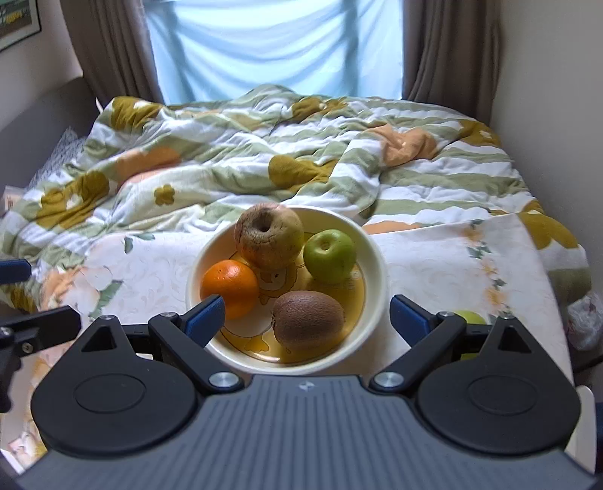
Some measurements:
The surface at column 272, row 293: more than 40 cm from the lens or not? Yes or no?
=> No.
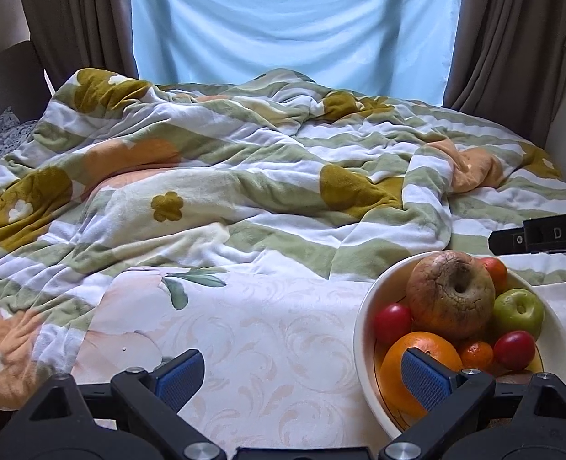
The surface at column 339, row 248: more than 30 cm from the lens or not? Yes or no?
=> Yes.
